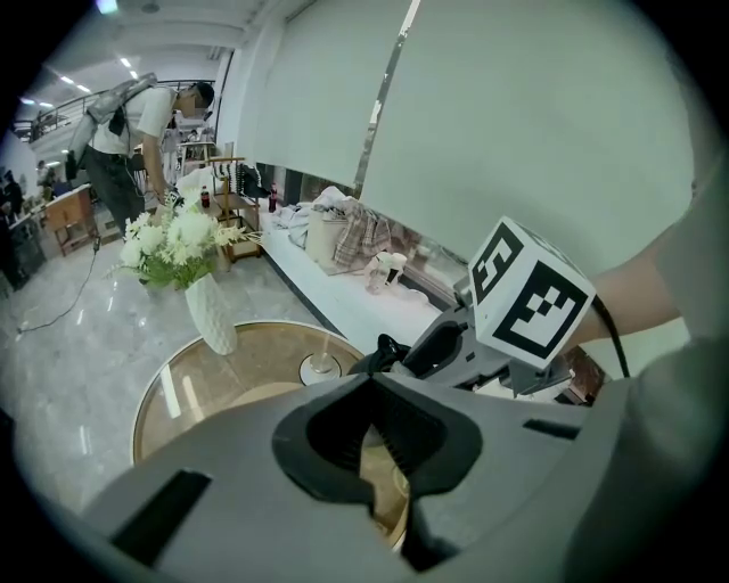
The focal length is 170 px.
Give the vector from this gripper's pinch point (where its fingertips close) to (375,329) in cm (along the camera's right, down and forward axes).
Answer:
(2.9, 11.3, 59.7)

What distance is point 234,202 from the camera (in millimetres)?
1071

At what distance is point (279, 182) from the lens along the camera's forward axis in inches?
61.60

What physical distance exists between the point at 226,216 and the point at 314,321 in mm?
1026

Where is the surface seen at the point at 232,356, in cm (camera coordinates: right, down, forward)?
(-31.8, 16.0, 33.5)

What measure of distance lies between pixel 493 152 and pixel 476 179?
11.3cm

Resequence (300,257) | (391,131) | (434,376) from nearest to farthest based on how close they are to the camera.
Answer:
(434,376) → (391,131) → (300,257)

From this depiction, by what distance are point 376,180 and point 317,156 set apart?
48.1 cm

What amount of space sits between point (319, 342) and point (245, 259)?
1346 millimetres

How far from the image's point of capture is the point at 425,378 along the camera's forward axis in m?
0.159

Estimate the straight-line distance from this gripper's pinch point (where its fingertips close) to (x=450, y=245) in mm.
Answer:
625

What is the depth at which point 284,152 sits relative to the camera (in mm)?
1063

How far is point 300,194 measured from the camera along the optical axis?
1341mm

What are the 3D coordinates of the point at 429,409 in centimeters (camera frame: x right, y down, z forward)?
(2.7, 5.1, 6.3)

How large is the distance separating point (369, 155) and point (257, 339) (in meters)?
0.863

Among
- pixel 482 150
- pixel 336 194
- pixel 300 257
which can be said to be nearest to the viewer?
pixel 482 150

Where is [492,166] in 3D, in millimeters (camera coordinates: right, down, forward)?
(415, -406, 418)

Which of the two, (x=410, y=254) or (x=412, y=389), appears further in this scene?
(x=410, y=254)

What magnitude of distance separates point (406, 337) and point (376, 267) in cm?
29.7

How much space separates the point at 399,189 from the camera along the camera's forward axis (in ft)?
2.172

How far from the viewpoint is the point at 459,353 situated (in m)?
0.142

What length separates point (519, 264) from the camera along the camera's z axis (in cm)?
8.4

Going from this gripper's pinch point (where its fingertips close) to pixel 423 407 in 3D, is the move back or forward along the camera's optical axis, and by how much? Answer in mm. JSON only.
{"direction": "back", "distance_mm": 45}

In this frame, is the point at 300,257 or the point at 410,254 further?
the point at 410,254

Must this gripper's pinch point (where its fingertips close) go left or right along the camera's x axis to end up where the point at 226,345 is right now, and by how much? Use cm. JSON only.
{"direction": "left", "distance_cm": 31.0}

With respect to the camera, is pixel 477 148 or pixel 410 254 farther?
pixel 410 254

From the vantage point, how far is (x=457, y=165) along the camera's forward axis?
1.602ft
